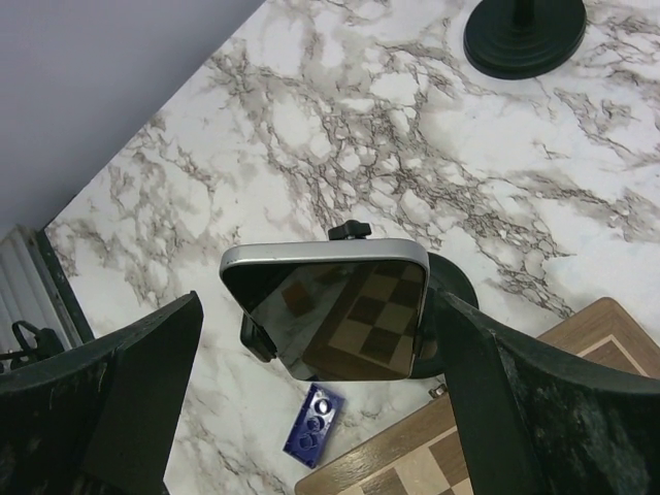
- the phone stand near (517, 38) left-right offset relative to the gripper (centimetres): right by 19.0
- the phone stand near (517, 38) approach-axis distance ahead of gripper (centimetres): 33.0
